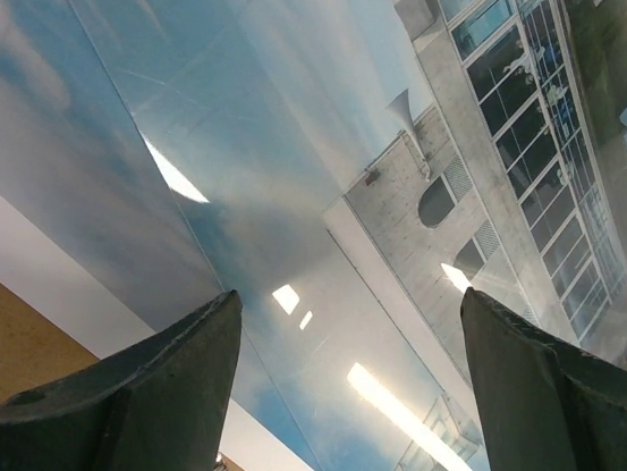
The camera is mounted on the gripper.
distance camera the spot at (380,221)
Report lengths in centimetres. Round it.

about 18 centimetres

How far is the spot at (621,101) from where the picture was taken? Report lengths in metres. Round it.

about 0.26 metres

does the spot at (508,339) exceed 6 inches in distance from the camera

no

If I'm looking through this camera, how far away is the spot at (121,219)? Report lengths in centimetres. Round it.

about 13 centimetres

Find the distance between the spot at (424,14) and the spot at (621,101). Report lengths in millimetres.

about 153 millimetres

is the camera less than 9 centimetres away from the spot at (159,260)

no

